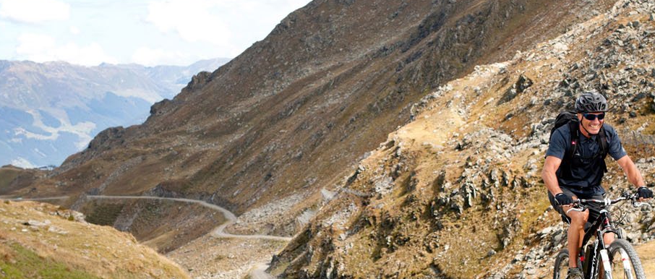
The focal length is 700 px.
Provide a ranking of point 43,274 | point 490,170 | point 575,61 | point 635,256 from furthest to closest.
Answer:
point 575,61 → point 490,170 → point 43,274 → point 635,256

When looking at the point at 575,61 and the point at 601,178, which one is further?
the point at 575,61

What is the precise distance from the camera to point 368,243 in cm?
6201

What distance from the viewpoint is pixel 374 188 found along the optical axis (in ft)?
229

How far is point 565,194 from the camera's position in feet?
35.5

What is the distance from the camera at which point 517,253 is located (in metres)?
48.6

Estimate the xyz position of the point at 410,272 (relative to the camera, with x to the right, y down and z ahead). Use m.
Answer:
(6.58, 10.47, 55.10)

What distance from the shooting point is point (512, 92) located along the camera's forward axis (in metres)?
71.6

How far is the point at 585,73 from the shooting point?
63.6 metres

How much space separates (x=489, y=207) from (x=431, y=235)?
5324 millimetres

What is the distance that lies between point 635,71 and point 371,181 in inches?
1091

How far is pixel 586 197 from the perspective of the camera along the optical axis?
1116cm

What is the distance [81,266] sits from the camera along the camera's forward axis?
37.8 m

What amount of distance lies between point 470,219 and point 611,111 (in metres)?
15.0

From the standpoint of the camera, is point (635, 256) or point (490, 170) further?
point (490, 170)

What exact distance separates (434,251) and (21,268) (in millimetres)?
30932

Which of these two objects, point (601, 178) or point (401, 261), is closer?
point (601, 178)

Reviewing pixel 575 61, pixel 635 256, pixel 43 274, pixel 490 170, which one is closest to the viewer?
pixel 635 256

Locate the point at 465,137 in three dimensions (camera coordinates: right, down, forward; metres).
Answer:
(13.26, -0.17, 66.13)

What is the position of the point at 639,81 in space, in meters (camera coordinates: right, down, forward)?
(26.29, -4.90, 57.10)

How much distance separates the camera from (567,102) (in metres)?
62.2

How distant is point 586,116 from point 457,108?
226 ft

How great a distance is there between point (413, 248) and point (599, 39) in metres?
31.0
